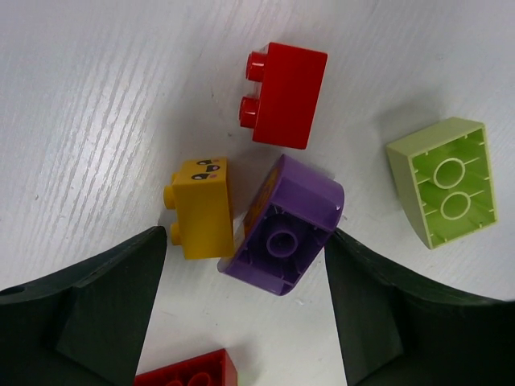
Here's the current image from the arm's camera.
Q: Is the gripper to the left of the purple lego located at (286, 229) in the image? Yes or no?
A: Yes.
